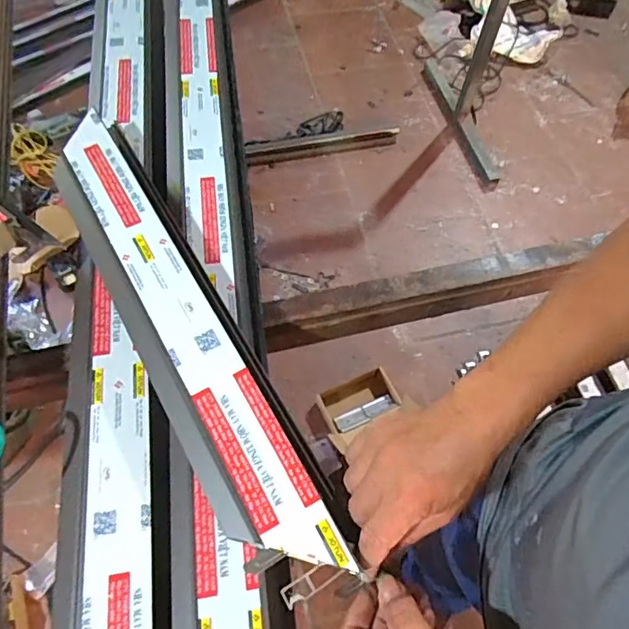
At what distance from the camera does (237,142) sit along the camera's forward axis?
65.3 centimetres

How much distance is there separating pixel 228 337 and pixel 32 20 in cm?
236.5

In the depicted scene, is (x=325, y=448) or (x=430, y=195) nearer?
(x=325, y=448)

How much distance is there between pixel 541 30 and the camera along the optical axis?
2.19m

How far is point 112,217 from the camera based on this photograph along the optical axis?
0.50m

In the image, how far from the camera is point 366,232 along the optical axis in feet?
5.37

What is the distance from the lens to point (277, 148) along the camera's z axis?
1.79 meters

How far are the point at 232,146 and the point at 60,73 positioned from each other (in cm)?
165.1

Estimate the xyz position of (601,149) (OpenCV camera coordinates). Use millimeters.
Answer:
(1033, -595, 1885)

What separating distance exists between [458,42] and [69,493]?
2.19 metres

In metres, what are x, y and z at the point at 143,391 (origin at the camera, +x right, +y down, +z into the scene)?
(-0.152, 0.068, 0.464)

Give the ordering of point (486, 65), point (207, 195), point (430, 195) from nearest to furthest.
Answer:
point (207, 195)
point (430, 195)
point (486, 65)

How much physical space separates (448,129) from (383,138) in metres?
0.26

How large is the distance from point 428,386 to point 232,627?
1.12 meters

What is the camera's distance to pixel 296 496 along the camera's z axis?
386 mm

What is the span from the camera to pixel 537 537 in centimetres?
35.9

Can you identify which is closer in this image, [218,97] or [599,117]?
[218,97]

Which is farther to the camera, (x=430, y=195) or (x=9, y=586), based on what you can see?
(x=430, y=195)

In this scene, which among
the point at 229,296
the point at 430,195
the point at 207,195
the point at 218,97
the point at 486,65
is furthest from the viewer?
the point at 486,65

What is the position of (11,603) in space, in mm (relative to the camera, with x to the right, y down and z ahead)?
(-639, 609, 1102)

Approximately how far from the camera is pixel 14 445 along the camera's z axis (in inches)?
49.02

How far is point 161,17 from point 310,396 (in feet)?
3.12

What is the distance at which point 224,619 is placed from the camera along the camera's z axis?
38.4cm
